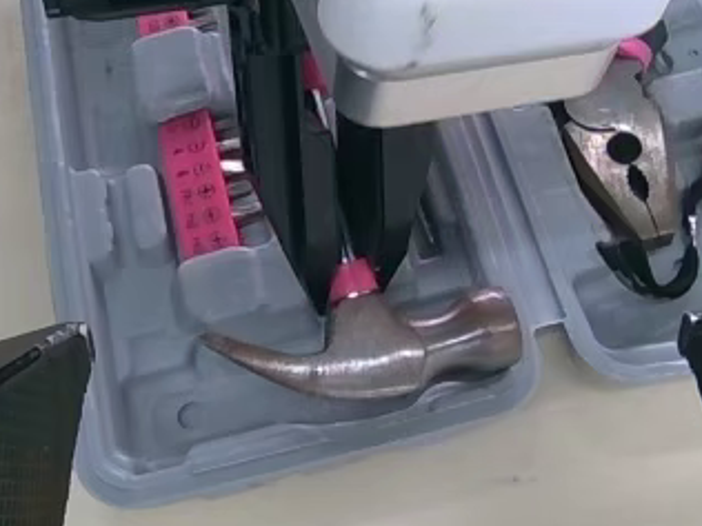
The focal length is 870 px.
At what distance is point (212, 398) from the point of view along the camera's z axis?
8.78 inches

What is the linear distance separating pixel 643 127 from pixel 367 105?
0.502 ft

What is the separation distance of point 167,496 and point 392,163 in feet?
0.318

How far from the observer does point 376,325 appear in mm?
200

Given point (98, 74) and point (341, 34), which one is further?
point (98, 74)

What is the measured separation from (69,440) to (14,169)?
193 mm

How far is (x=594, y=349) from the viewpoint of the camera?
216 millimetres

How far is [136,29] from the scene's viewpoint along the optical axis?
0.884ft

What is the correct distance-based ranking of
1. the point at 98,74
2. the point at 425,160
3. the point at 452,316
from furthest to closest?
the point at 98,74 → the point at 452,316 → the point at 425,160

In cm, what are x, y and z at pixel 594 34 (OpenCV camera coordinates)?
(2.8, -2.6, 10.1)

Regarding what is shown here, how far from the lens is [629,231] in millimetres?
227

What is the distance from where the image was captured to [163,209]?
240 millimetres

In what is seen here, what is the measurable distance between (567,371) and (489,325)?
2.9 centimetres

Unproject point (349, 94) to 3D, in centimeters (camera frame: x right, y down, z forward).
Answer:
(0.0, -2.1, 10.6)

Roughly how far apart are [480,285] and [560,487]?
2.09 inches

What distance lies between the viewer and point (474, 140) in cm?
23.7

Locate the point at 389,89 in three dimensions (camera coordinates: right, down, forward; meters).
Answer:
(0.004, -0.020, 0.102)

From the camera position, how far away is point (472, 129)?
0.782 ft

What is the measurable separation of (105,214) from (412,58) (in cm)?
16.5

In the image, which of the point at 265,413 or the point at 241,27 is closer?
the point at 241,27

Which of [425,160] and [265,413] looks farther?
[265,413]

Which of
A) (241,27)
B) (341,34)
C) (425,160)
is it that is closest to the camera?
(341,34)

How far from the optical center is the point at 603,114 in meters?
0.239
